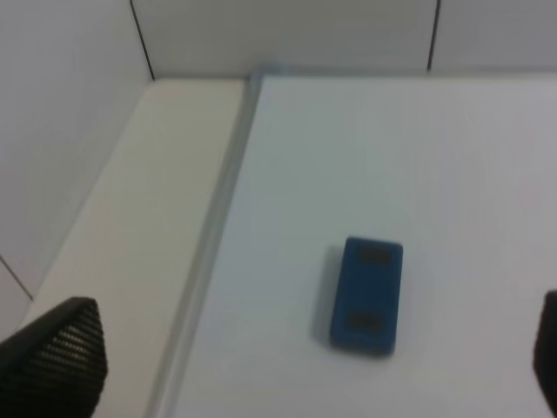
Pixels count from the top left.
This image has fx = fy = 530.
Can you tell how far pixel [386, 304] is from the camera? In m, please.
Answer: 0.471 m
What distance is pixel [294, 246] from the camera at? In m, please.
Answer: 0.541 m
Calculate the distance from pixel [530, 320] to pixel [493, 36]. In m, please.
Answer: 0.374 m
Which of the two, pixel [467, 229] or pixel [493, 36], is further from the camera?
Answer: Pixel [493, 36]
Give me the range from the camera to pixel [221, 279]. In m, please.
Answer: 0.516 m
